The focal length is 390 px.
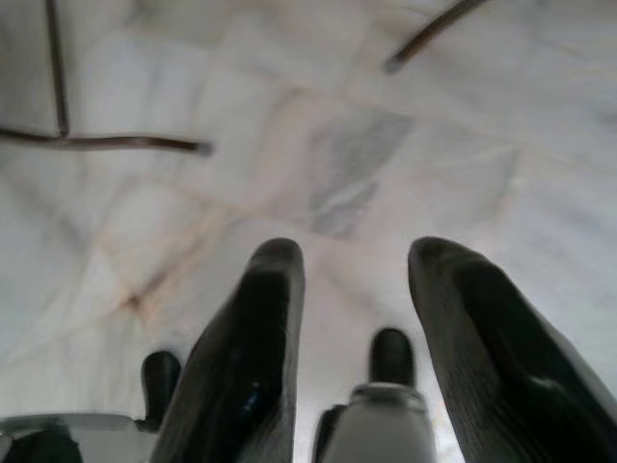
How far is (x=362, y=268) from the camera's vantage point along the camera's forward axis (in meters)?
0.637

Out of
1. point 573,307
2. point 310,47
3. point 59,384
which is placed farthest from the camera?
point 310,47

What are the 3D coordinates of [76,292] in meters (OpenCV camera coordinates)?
(-0.443, 0.120, 0.740)

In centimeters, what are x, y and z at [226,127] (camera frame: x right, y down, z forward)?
(-16.5, -20.4, 77.7)

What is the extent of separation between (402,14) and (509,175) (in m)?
0.404

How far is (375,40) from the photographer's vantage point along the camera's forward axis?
2.536 ft

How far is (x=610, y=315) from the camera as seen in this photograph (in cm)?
55.8

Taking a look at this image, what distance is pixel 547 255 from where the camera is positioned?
1.932 ft

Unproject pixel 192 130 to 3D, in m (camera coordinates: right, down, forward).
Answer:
(-0.236, -0.202, 0.790)

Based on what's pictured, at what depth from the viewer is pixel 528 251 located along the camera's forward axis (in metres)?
0.595

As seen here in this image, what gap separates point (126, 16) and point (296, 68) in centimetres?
41.6

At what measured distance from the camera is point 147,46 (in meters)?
0.844

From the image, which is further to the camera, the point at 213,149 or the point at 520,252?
the point at 213,149

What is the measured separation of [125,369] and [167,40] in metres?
0.676

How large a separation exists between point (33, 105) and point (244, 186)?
1.834 feet

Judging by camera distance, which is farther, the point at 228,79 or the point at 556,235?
the point at 228,79

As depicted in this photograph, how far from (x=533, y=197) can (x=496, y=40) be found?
1.164 feet

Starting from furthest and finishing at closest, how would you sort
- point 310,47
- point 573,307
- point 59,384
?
1. point 310,47
2. point 59,384
3. point 573,307

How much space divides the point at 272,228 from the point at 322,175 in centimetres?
12.8

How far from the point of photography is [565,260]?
1.910ft

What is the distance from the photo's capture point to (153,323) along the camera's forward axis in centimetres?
68.5

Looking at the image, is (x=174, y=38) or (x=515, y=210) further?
(x=174, y=38)

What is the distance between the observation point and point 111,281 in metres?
0.726
